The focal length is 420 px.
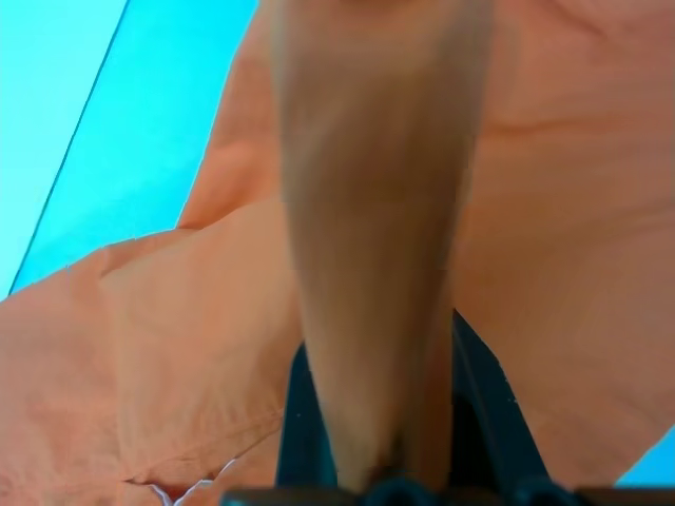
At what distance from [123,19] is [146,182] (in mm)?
139

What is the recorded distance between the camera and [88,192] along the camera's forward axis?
0.756 feet

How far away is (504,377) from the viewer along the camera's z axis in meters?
0.07

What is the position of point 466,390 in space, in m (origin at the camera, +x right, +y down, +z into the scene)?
(0.022, 0.023, 0.069)

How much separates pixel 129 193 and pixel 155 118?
0.05 m

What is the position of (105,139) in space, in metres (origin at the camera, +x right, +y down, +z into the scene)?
(-0.133, -0.067, 0.242)

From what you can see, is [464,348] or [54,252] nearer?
[464,348]

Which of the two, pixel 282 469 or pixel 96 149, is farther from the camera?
pixel 96 149

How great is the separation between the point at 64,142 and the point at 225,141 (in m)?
0.14

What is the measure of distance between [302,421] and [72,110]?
27.4 cm

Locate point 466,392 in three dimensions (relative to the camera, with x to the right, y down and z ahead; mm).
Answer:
(22, 23, 68)

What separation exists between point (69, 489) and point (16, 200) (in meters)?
0.18

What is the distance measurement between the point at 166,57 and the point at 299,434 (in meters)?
0.26

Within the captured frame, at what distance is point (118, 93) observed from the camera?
25.4 cm

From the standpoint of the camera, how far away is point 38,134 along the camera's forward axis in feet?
0.84

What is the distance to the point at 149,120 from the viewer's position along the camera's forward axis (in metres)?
0.24

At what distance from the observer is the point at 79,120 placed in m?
0.25

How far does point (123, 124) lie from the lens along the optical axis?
0.796 ft

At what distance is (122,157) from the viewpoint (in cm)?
23.3

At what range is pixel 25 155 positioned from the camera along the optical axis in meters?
0.25
